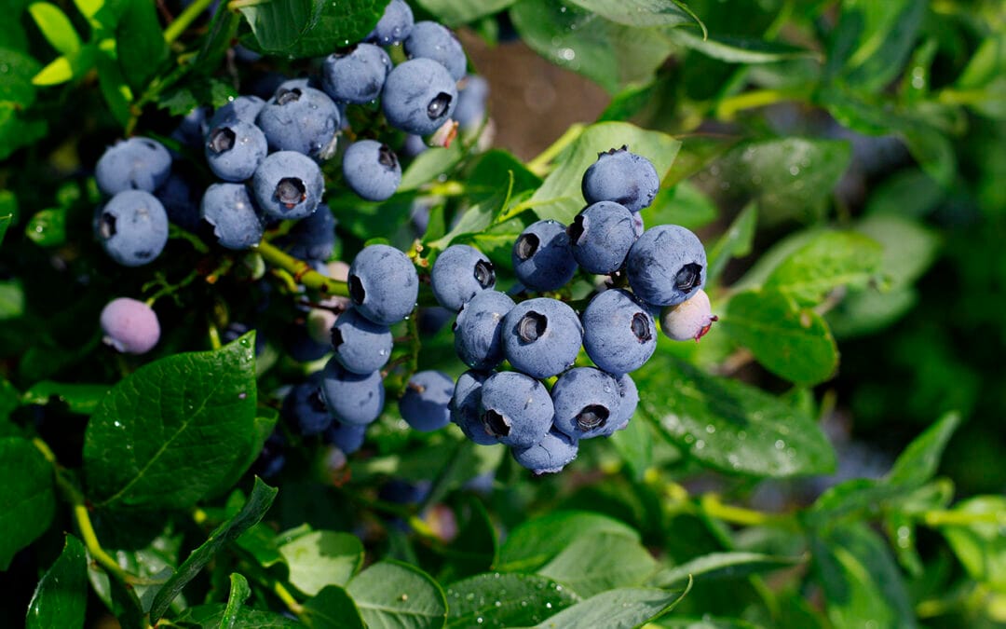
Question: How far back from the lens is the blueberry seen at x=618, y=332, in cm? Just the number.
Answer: 22.5

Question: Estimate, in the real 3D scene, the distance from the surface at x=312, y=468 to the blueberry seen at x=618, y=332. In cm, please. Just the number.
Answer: 10.3

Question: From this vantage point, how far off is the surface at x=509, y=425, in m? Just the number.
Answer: 0.223

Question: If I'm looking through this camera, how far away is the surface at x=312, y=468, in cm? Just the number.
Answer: 30.0

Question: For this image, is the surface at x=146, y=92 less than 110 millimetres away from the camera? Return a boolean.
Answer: false

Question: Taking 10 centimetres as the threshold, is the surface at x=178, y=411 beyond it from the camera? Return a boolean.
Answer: true

